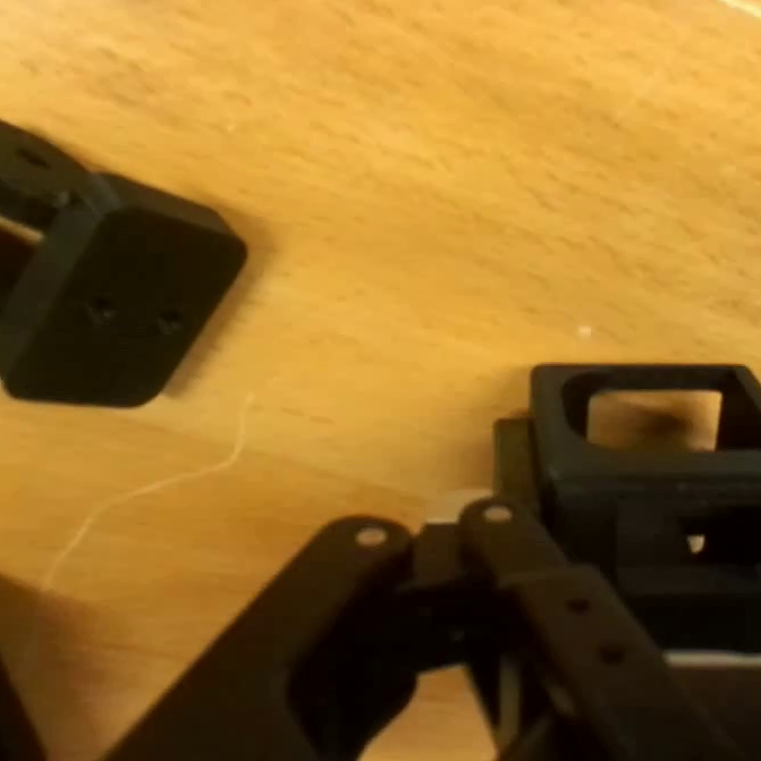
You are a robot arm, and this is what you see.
Q1. How much is the width of the black block at <141, 254> (meters)?
A1. about 0.031m

Q2. Along the viewing direction, how far away is the black block at <141, 254> (meters)?
A2. about 0.134m

